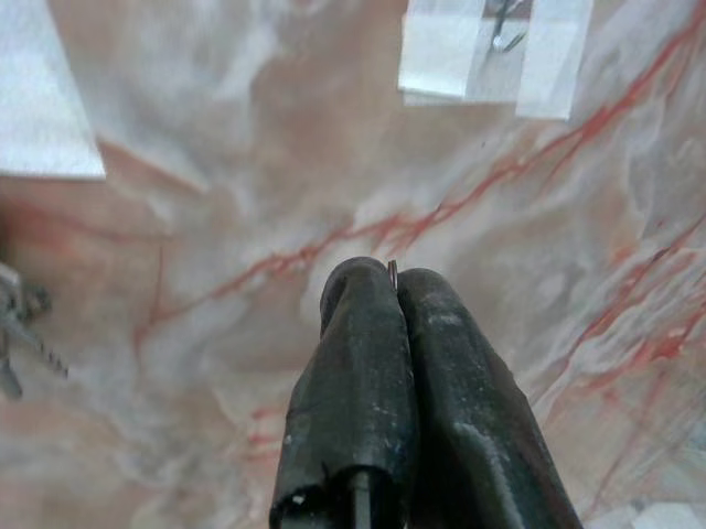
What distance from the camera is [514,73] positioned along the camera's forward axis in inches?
8.24

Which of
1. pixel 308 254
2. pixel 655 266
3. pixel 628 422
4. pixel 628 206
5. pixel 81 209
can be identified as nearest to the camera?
pixel 81 209

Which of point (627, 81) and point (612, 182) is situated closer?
point (627, 81)

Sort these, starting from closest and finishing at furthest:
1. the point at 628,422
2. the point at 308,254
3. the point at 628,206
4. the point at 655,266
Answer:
the point at 308,254 → the point at 628,206 → the point at 655,266 → the point at 628,422

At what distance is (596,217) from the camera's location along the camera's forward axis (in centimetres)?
28.9

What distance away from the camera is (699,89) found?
0.870 feet

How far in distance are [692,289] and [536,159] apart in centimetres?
26.7

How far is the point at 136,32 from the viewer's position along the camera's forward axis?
0.149 metres

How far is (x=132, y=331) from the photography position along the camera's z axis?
207 mm

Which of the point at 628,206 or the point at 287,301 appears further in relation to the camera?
the point at 628,206

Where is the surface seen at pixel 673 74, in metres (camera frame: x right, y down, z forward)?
(0.181, -0.101, 0.250)

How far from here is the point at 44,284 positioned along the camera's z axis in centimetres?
17.9

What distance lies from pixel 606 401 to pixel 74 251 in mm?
488

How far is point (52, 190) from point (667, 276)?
42.5 cm

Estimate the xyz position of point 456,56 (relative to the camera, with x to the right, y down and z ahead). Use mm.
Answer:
(46, -86, 194)

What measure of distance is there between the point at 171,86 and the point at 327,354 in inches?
5.39

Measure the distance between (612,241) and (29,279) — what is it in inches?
13.32

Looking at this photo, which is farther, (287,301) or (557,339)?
(557,339)

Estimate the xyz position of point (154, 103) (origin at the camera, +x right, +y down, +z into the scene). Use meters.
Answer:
(-0.071, -0.055, 0.162)

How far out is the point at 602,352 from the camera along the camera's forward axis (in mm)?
392

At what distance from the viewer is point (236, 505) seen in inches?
12.18

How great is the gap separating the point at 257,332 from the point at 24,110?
0.448 feet

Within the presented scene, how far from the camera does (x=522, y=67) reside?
0.209 m
